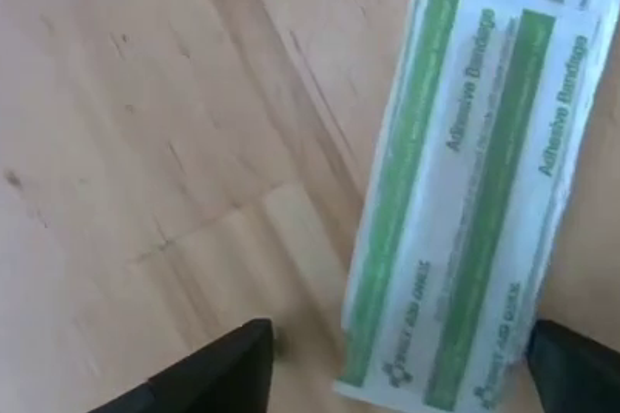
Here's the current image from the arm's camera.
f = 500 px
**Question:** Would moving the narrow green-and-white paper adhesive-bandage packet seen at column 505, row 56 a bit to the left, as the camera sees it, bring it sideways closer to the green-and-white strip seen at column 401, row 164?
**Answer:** Yes

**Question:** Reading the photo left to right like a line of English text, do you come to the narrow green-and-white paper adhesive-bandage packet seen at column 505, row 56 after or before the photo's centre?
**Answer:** After

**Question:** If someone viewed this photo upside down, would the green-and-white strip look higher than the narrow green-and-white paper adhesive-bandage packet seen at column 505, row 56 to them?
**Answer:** Yes

